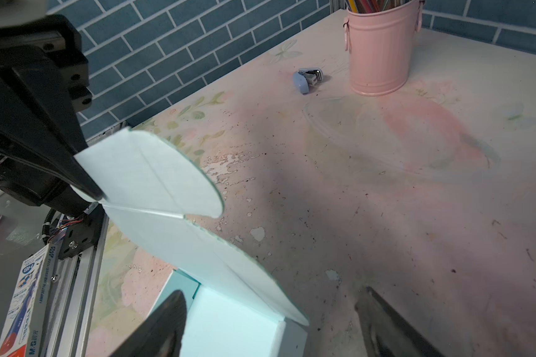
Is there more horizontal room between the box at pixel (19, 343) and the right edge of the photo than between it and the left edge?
Yes.
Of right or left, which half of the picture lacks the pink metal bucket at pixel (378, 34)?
Left.
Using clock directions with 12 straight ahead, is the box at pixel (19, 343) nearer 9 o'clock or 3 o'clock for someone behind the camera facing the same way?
9 o'clock.
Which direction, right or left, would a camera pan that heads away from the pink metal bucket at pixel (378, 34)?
Left.
